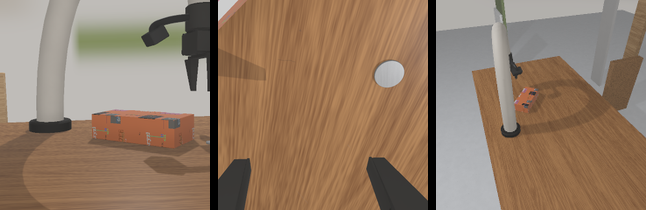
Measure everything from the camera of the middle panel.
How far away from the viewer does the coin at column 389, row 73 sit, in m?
0.184 m
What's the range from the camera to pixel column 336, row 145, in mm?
219 mm
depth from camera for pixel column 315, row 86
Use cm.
18.8 cm
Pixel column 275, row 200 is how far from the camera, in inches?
10.0 in
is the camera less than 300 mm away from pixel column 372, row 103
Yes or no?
yes
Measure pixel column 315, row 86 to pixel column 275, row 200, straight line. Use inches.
5.7 in
